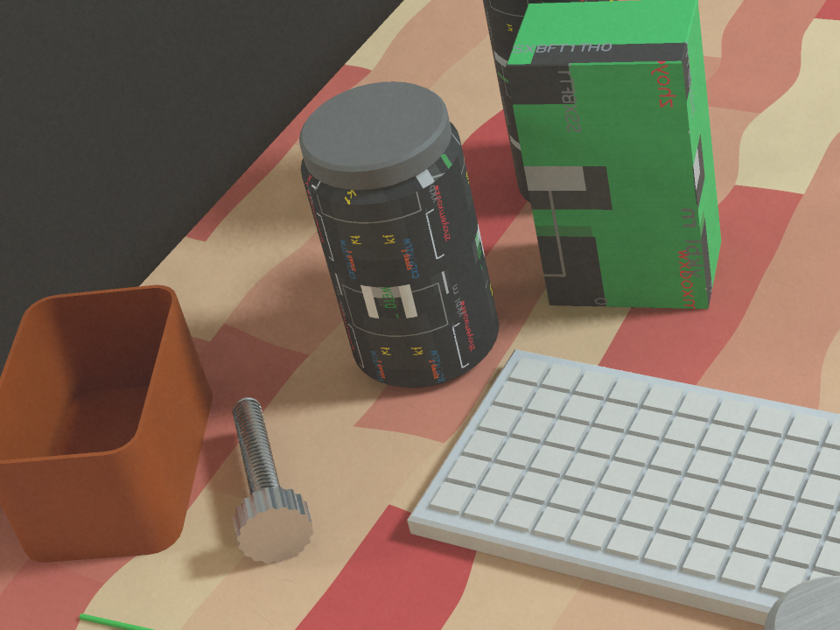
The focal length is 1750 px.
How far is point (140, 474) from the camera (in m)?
0.871
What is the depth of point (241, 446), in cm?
91.9
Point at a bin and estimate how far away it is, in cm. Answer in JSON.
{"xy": [97, 406], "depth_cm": 99.5}
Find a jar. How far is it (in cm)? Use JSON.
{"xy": [399, 233], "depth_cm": 88.4}
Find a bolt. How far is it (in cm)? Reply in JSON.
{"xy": [269, 507], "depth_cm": 85.9}
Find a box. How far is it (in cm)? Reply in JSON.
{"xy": [618, 151], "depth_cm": 90.7}
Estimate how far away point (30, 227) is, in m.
1.461
